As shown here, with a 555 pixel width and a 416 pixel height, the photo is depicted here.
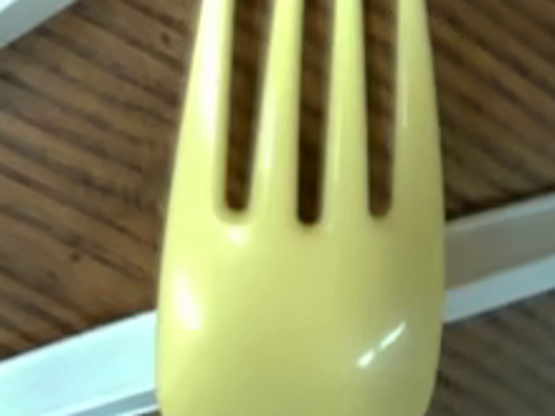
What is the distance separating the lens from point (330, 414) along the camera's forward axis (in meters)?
0.075

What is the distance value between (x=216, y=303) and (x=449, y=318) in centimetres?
2.7

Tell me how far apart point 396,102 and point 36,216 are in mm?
37

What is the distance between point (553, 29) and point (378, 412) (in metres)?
0.039

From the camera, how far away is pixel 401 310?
74 mm

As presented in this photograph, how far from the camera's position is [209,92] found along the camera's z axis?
73 millimetres

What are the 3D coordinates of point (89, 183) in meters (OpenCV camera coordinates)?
(-0.019, -0.002, 0.081)

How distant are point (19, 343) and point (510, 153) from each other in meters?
0.054

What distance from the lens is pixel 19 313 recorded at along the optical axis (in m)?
0.084

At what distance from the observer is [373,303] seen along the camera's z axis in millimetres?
73

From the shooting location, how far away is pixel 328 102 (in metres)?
0.075

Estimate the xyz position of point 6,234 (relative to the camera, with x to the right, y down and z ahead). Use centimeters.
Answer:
(-2.7, 0.3, 8.2)

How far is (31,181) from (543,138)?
0.050 m

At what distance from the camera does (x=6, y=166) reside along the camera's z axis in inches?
3.13

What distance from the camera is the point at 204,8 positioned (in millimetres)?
73

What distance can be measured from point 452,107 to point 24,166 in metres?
0.042

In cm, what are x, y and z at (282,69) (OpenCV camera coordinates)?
(0.0, -1.2, 7.3)

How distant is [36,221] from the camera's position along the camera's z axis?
0.267 feet
